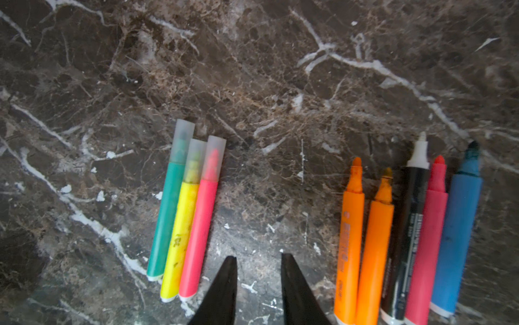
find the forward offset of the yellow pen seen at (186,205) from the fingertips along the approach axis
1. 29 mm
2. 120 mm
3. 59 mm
3

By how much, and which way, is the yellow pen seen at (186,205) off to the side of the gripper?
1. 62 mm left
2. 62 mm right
1

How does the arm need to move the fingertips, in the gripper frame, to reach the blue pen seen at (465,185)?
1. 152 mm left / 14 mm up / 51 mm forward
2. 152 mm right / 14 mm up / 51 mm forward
2

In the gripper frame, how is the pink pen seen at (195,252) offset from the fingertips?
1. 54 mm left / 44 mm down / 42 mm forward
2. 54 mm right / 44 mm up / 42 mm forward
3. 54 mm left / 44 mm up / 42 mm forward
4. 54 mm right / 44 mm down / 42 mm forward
1

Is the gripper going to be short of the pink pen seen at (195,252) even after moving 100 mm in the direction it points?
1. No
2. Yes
1

